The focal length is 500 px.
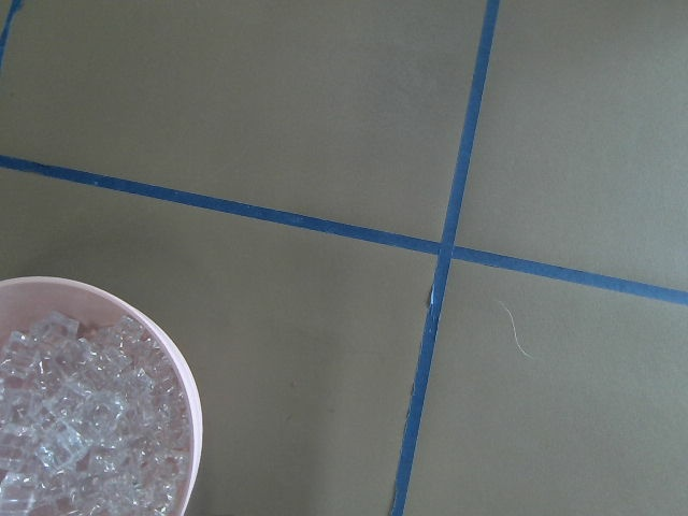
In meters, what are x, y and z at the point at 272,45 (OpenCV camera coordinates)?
(-0.061, -0.177, 0.417)

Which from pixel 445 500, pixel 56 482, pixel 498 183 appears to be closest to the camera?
pixel 56 482

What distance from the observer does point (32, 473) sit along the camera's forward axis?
1.085 feet

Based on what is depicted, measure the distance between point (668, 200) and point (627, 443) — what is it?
191 millimetres

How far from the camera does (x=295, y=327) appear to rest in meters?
0.388

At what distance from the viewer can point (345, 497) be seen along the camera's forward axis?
14.63 inches

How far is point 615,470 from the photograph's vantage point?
369mm

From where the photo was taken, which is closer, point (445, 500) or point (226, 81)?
point (445, 500)

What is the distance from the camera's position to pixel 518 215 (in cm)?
39.4

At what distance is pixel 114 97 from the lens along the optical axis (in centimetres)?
41.5

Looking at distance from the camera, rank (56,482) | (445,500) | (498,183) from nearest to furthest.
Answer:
(56,482) → (445,500) → (498,183)

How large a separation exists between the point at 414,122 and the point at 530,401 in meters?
0.237

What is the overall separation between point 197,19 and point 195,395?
0.309 m

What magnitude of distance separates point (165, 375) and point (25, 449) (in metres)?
0.102

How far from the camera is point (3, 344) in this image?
0.351 meters

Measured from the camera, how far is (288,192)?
0.401 metres

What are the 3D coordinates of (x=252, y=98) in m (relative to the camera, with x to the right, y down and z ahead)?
(-0.077, -0.131, 0.411)

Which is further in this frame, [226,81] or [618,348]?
[226,81]

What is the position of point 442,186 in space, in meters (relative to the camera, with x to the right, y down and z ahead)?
(0.078, -0.056, 0.398)

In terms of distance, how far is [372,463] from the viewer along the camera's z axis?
37.4 cm

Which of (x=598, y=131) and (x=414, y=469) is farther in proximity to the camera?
(x=598, y=131)

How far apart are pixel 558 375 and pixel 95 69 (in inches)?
17.73

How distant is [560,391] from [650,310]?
95mm
